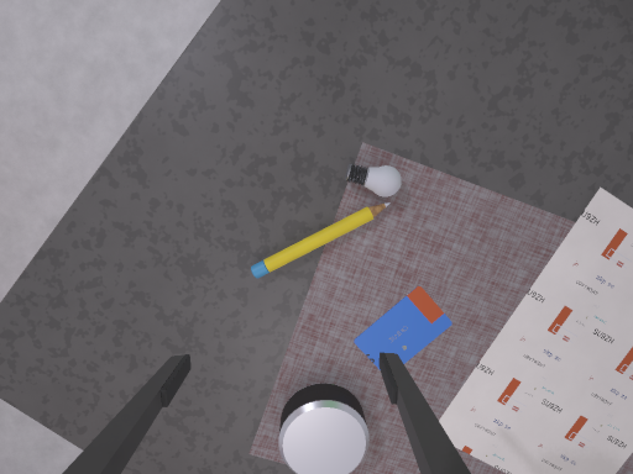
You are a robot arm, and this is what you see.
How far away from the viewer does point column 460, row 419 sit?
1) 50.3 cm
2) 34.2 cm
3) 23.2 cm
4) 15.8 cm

2

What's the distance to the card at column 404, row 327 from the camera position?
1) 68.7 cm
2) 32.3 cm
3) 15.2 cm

2

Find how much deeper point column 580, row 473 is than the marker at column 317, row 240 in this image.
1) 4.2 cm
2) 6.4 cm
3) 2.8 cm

2

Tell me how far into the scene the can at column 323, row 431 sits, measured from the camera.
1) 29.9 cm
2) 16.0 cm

1

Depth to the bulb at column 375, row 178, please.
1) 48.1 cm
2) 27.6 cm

2

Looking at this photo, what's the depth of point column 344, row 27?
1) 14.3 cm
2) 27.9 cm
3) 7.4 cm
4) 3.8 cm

2

